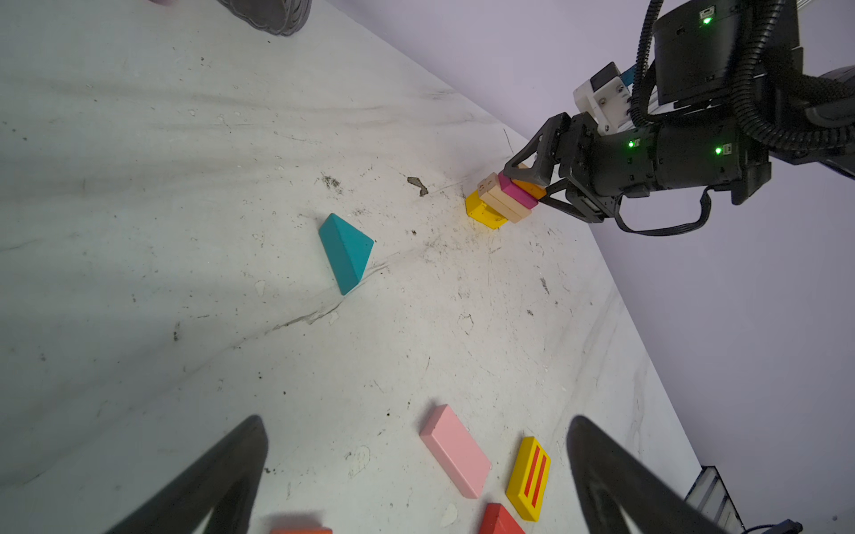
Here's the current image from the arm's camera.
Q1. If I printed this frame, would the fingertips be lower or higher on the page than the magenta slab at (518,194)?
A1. lower

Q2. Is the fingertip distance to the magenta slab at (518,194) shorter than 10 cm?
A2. no

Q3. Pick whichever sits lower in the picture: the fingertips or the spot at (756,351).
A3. the fingertips

